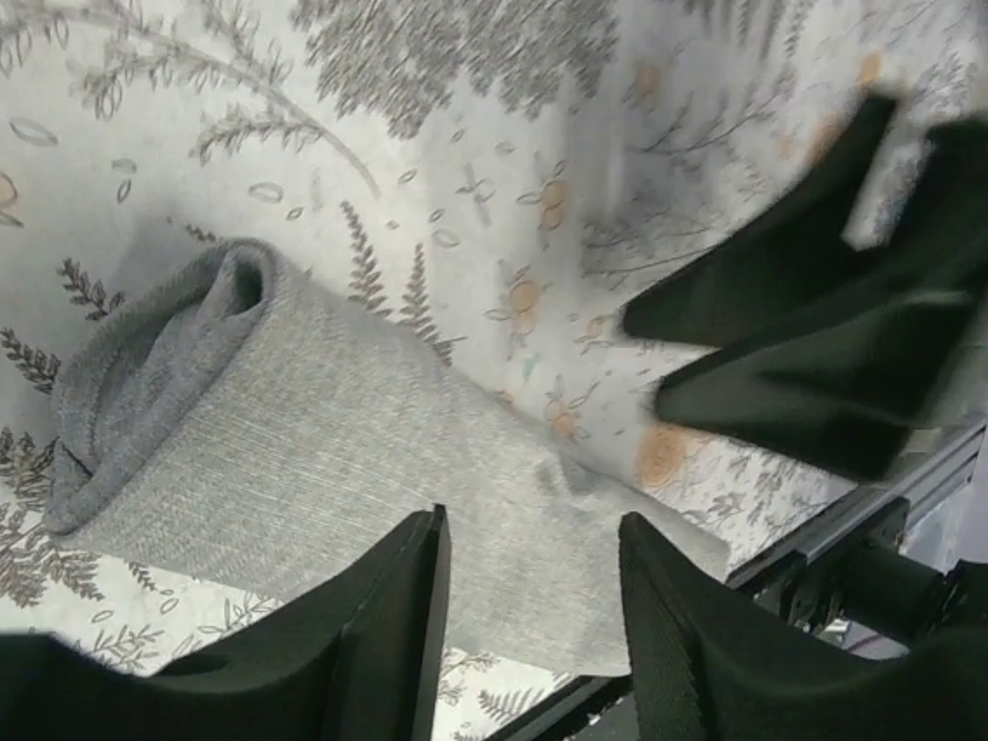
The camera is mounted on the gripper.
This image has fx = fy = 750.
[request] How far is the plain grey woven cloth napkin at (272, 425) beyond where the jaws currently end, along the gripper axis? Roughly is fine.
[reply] ~3 centimeters
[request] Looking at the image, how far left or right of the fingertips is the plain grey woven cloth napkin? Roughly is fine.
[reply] left by 6 centimeters
